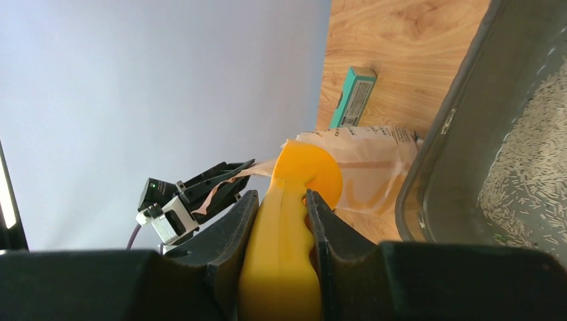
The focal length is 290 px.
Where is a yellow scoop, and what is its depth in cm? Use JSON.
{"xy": [278, 284], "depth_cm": 7.9}
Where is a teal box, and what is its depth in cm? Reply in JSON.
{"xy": [357, 87], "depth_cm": 59.4}
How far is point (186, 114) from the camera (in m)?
0.911
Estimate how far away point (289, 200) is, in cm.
13.3
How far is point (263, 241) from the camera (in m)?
0.095
